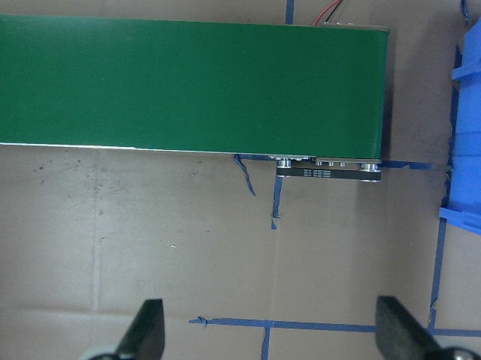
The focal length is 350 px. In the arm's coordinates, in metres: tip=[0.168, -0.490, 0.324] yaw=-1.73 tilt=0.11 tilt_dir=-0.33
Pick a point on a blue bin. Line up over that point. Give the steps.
Blue bin: pixel (461, 213)
Where the gripper would land: (247, 219)
Gap right in the picture ≈ 0.270 m
Gap up in the picture ≈ 0.008 m
Picture right, in the arm's axes = (cos(yaw), sin(yaw)) = (cos(-1.73), sin(-1.73)) = (-0.159, -0.987)
Picture up, in the arm's axes = (-sin(yaw), cos(yaw)) = (0.987, -0.159)
Move = gap right · picture right + gap up · picture up = 0.270 · (-0.159, -0.987) + 0.008 · (0.987, -0.159) = (-0.035, -0.268) m
New position = tip + move = (0.168, -0.490) + (-0.035, -0.268) = (0.133, -0.758) m
Length of the move = √((-0.035)² + (-0.268)²) = 0.270 m
Lined up already (within 0.02 m)? 0.270 ≥ 0.02, so no
